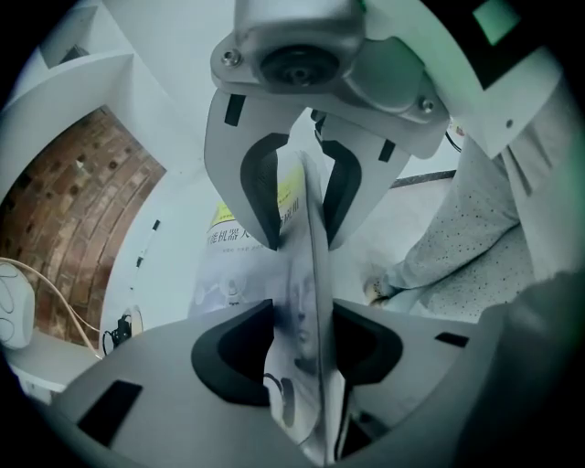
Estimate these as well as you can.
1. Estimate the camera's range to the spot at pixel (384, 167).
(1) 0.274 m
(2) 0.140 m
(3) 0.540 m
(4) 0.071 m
(4)
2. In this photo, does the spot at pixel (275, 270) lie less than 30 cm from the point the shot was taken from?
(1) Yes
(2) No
(1)
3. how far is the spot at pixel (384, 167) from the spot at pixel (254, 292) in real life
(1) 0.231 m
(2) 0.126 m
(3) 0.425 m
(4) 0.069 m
(2)
